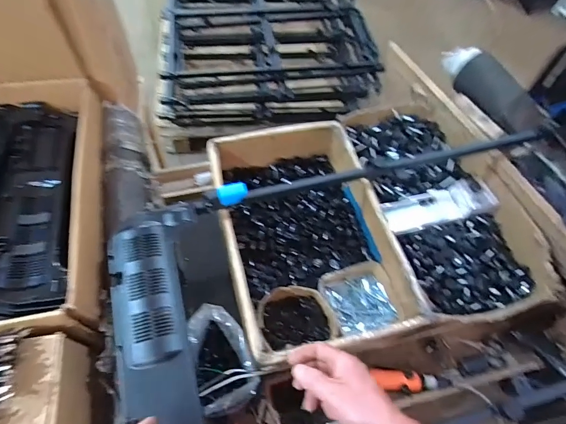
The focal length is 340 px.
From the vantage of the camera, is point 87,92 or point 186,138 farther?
point 186,138

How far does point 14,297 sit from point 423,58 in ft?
5.19

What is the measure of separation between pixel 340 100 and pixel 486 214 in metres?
1.27

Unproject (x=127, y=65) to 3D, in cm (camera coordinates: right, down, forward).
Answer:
(-46.8, -43.8, 99.7)

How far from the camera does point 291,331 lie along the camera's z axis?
0.76m

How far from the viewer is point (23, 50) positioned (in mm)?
805

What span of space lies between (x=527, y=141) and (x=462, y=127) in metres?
0.15

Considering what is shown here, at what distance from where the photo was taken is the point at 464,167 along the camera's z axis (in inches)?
39.33

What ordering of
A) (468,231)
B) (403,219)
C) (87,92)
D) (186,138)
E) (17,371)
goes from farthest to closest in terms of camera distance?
(186,138) → (403,219) → (468,231) → (87,92) → (17,371)

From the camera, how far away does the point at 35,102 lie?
2.669 ft

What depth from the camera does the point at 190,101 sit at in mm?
1677

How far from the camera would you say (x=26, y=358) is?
19.96 inches

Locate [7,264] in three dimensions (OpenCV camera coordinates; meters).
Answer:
(-0.521, 0.099, 0.611)

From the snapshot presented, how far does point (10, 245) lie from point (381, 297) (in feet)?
2.59

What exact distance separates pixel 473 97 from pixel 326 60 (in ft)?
4.24

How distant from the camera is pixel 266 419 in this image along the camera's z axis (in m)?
0.75

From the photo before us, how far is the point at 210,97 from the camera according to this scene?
1.73 meters

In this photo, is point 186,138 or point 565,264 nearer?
point 565,264

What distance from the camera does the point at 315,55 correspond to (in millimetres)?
2209

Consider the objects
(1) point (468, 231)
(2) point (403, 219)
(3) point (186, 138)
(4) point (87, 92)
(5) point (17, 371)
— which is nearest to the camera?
(5) point (17, 371)

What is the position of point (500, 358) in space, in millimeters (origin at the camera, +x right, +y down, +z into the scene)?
(522, 353, 874)

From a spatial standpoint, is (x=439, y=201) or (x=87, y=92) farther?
(x=439, y=201)

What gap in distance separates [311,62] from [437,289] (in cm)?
180.1
